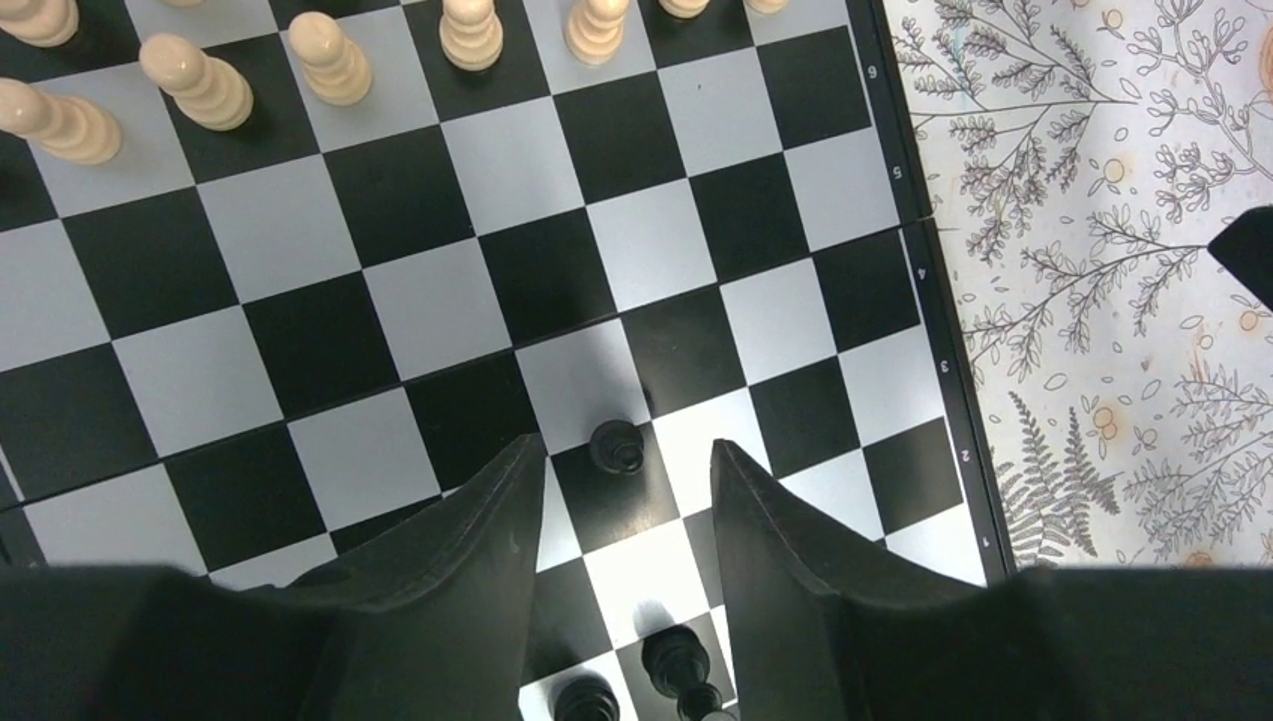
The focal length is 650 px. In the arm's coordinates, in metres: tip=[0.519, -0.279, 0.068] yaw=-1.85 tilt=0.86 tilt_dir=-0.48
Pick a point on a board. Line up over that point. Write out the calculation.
Board: at (545, 247)
Spot straight below the gripper: (602, 427)
Offset right in the image ≈ -0.016 m
Offset up in the image ≈ 0.052 m
Image right, in the arm's axes = (cos(yaw), sin(yaw)) = (cos(-1.85), sin(-1.85)) = (-0.276, -0.961)
Image up, in the arm's axes = (-sin(yaw), cos(yaw)) = (0.961, -0.276)
Move = offset right × image right + offset up × image up = -0.016 × (-0.276, -0.961) + 0.052 × (0.961, -0.276) = (0.054, 0.001) m
New position = tip + move = (0.519, -0.279) + (0.054, 0.001) = (0.573, -0.278) m
Distance to move = √(0.054² + 0.001²) = 0.054 m
Lined up before moving (within 0.02 m)? 0.054 ≥ 0.02, so no
